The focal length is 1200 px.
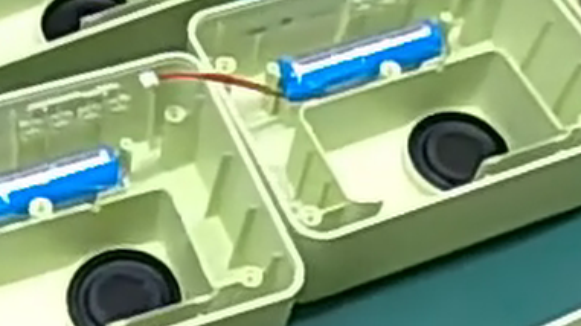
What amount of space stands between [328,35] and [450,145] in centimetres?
6.4

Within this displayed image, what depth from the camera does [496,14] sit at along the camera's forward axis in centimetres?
50.4

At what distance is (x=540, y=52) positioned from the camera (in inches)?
18.78

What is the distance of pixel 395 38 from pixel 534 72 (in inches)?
2.18

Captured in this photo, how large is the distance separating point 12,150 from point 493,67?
7.21 inches

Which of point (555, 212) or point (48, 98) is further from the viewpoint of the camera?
point (555, 212)

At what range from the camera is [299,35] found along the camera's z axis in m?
0.472

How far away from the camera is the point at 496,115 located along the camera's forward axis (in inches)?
19.03

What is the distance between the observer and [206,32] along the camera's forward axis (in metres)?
0.441

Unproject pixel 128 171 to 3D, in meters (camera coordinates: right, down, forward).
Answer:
(-0.058, 0.003, 0.429)

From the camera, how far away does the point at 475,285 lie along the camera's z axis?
1.528 ft

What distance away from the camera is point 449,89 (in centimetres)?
46.4

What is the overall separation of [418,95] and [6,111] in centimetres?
15.3

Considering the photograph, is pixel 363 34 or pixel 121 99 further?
pixel 363 34

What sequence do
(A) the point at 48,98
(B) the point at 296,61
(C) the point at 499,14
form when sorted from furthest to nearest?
1. (C) the point at 499,14
2. (B) the point at 296,61
3. (A) the point at 48,98

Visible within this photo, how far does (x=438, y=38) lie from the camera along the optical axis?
479mm

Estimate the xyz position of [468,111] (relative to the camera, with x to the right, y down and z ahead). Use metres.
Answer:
(0.070, -0.020, 0.485)

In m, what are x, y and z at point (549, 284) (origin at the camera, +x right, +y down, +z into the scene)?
(0.100, 0.047, 0.479)

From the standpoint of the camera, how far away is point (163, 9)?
1.473 feet

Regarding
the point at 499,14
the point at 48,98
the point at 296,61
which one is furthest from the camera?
the point at 499,14

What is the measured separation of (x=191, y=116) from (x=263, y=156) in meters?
0.037

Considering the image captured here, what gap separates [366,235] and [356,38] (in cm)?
9.9
